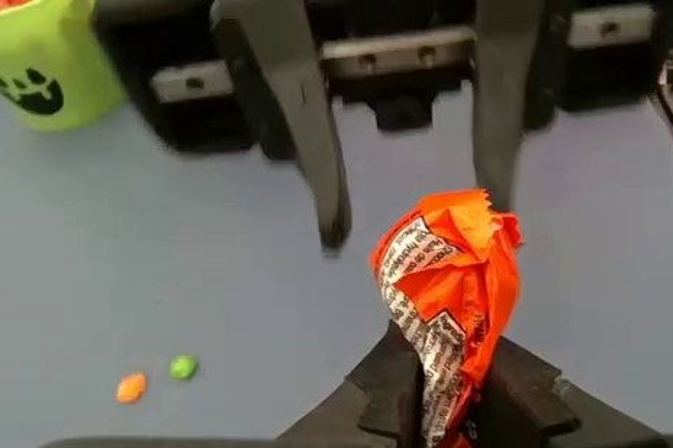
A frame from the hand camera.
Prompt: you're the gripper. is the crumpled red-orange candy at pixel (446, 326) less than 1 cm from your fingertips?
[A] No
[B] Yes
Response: A

